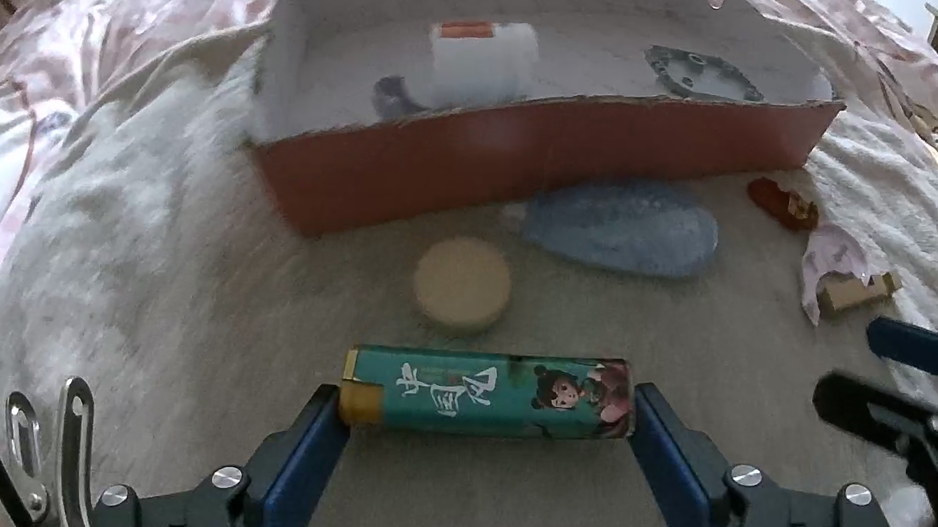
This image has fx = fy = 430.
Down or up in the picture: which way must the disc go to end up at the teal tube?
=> down
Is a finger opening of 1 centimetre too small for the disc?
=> yes
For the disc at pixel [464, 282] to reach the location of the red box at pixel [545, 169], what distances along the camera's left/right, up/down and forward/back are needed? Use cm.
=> 2.8 centimetres to the right, 4.1 centimetres up, 1.7 centimetres forward
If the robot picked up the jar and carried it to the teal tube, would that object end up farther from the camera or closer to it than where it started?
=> closer
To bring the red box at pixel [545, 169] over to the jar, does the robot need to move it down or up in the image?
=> up
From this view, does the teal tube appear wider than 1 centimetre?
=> yes
